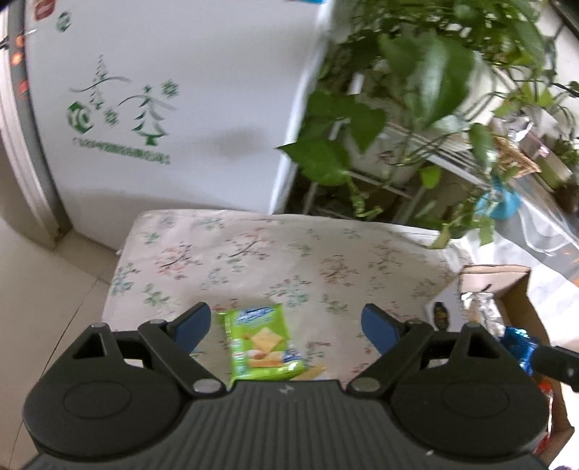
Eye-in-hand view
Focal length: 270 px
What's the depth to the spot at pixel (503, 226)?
41.3 cm
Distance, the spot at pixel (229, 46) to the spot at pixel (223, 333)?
28.4 cm
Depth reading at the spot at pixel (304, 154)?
24.6 cm
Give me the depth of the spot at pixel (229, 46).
20.9 cm
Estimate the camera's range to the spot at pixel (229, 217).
36.1 cm
